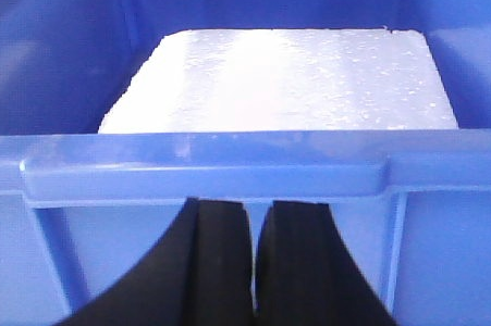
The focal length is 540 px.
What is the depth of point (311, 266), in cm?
9.3
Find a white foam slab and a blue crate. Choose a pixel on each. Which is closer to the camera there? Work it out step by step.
White foam slab: at (280, 79), depth ~ 42.1 cm
Blue crate: at (232, 176), depth ~ 16.8 cm
Comparison: 16.8 < 42.1
Closer to the camera: blue crate
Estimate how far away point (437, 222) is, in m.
0.20
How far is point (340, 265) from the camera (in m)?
0.10
